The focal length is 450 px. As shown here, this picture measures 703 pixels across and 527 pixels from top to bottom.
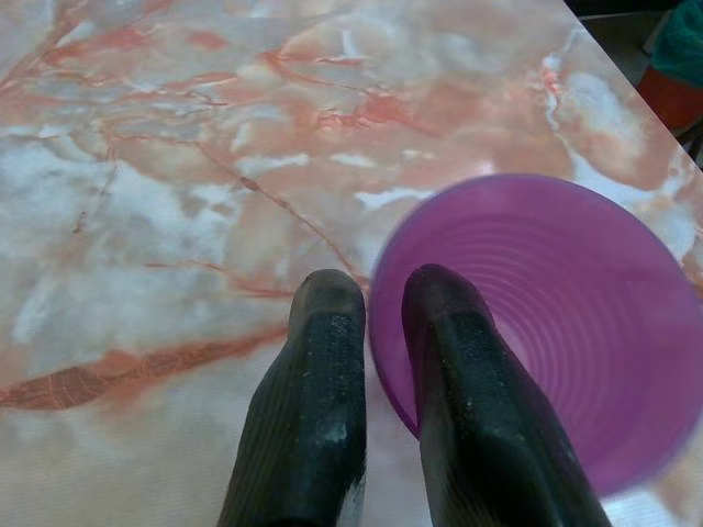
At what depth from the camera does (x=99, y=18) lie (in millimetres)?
305

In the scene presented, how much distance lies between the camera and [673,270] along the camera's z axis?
10.4 centimetres

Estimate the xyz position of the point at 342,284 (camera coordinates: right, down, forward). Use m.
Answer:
(-0.002, 0.005, 0.088)

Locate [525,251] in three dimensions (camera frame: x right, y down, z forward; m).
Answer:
(0.051, -0.003, 0.131)

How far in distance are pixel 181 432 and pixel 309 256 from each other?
9.1 centimetres

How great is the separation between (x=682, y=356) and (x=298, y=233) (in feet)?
0.520

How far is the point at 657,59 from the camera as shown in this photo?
1.119 m

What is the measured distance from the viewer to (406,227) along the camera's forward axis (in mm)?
119

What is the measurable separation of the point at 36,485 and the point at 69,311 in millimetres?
68

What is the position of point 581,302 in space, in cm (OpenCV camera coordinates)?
(6.7, 1.2, 12.8)

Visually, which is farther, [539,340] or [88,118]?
[88,118]

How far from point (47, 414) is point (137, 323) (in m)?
0.045

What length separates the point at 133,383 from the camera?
6.94 inches

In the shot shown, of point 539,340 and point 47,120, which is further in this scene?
point 47,120

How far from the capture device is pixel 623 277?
0.115m

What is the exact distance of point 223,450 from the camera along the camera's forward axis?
165 millimetres

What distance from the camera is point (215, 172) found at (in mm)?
235

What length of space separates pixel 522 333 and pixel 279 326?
99 mm

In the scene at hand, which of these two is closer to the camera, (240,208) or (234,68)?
(240,208)

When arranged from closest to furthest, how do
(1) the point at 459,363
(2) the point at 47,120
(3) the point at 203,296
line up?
(1) the point at 459,363 → (3) the point at 203,296 → (2) the point at 47,120

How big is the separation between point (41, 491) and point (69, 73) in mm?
238

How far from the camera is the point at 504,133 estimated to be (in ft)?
0.856

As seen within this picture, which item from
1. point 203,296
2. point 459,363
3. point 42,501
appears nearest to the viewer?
point 459,363
